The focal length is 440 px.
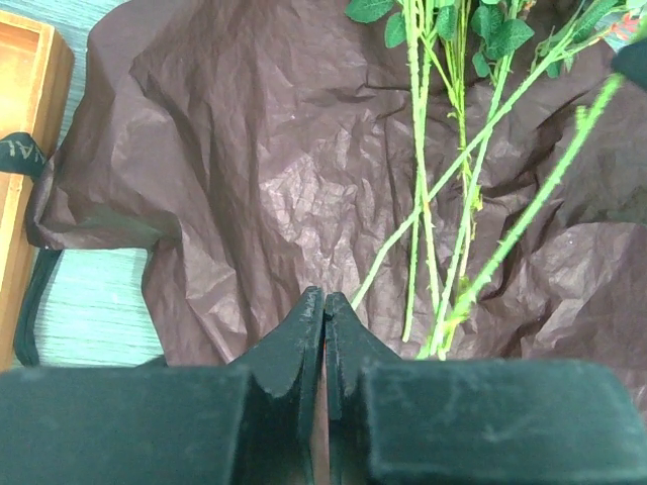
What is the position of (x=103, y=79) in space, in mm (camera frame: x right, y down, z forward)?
(-125, -93, 249)

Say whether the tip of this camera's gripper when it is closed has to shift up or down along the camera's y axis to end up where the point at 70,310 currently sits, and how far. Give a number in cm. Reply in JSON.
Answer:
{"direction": "down", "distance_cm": 3.0}

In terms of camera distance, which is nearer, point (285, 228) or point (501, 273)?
point (285, 228)

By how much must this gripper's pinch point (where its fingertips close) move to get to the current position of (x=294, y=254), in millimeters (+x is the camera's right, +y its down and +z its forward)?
(-23, -9, 208)

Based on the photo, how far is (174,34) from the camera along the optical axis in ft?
0.906

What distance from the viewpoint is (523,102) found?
408 millimetres

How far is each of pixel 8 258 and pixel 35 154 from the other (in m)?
0.065

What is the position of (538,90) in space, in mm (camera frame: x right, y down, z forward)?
(205, -145, 411)

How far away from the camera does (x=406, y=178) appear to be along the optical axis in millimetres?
380

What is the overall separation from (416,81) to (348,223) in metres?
0.128

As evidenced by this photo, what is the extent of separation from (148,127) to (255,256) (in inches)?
5.14

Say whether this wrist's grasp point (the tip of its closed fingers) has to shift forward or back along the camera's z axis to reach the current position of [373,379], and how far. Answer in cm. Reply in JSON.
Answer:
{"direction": "back", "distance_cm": 11.6}

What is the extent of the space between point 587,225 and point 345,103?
218 millimetres

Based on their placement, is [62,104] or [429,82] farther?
[429,82]

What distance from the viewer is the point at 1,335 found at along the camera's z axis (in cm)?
27.6

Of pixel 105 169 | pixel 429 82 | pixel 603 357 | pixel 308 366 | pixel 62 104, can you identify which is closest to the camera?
pixel 308 366

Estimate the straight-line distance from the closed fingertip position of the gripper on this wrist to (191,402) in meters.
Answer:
0.118

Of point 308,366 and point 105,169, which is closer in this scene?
point 308,366

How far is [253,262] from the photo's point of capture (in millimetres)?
347

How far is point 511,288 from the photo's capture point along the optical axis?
371 millimetres

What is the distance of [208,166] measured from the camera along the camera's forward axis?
288 mm

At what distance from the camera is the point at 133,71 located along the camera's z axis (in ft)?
0.830

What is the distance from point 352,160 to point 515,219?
0.153m

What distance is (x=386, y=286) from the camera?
0.382 meters

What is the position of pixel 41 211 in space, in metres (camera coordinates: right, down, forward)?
(-0.179, -0.020, 0.278)

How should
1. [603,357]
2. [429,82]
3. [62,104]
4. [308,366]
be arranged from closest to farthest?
1. [308,366]
2. [62,104]
3. [603,357]
4. [429,82]
